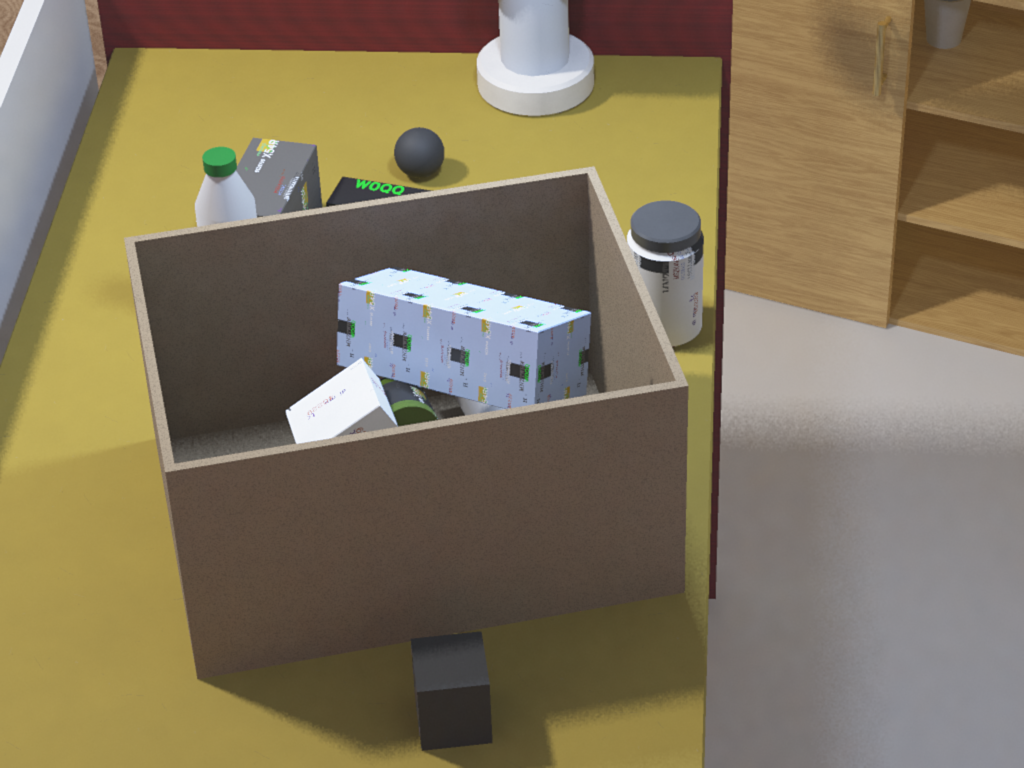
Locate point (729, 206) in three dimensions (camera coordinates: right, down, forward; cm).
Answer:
(30.5, -24.9, 361.4)

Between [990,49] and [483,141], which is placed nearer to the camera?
[483,141]

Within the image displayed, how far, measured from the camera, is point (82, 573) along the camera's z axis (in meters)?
2.141

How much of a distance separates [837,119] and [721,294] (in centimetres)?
61.8

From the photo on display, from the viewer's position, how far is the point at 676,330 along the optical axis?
7.636 ft

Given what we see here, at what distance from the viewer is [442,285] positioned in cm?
208.6

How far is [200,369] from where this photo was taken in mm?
2223

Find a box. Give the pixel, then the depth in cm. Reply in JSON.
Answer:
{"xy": [463, 338], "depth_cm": 201.7}

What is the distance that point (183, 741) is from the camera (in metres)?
1.993

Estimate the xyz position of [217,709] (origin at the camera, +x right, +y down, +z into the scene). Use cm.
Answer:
(-23.1, 25.5, 201.8)

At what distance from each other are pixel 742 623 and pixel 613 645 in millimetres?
1156

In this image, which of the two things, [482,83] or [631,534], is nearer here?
[631,534]

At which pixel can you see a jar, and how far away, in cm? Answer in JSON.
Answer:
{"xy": [671, 264], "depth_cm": 227.9}

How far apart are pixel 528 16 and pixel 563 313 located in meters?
0.648

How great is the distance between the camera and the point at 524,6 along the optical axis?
258.5 cm

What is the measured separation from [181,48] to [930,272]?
136.2 cm

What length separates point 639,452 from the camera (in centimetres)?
199.4

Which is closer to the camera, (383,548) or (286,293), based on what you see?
(383,548)

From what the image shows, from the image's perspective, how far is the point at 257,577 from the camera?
198.9cm
